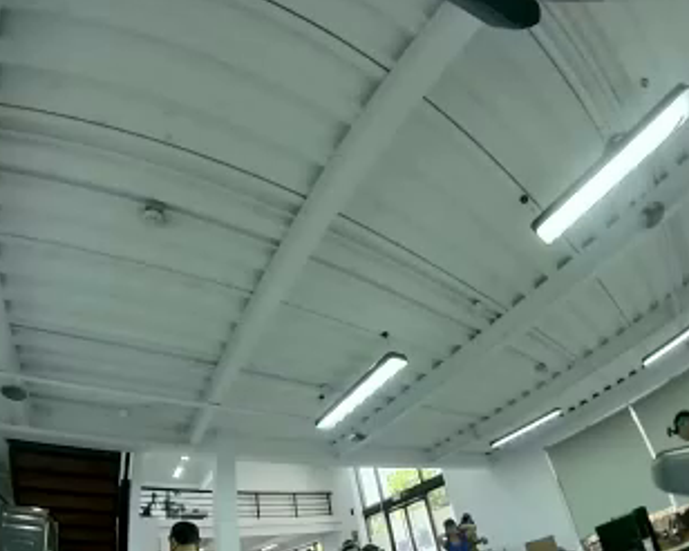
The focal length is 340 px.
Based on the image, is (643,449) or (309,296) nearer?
(309,296)

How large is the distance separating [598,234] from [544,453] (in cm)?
415.3

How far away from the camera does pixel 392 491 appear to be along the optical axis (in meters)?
4.972

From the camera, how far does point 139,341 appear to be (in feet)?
7.031

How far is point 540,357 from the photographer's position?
3307mm

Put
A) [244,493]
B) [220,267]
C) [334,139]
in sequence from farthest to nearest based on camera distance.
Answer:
[244,493] → [220,267] → [334,139]

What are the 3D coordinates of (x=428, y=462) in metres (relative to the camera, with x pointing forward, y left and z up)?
(4.363, -1.292, -2.693)

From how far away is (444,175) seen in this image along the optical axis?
1825 mm

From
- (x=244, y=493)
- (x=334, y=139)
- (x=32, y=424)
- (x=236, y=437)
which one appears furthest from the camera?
(x=244, y=493)

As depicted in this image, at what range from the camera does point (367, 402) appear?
329.8cm

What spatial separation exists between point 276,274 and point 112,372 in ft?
5.453

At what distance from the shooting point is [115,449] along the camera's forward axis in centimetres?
262.4

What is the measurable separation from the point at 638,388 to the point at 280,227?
17.100 ft

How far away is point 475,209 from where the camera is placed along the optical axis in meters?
1.996

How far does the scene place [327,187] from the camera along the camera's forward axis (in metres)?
1.619

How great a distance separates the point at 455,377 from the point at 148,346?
2550 mm

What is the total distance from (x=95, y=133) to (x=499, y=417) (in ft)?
16.151

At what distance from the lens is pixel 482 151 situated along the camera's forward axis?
5.775ft

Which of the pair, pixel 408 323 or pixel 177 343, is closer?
pixel 177 343

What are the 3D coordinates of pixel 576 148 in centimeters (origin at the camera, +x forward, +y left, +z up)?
(179.3, -129.1, 79.9)

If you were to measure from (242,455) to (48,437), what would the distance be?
2.013 meters

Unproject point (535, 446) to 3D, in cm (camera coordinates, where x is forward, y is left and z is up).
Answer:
(469.6, -328.5, -265.4)

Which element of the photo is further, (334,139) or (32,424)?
(32,424)
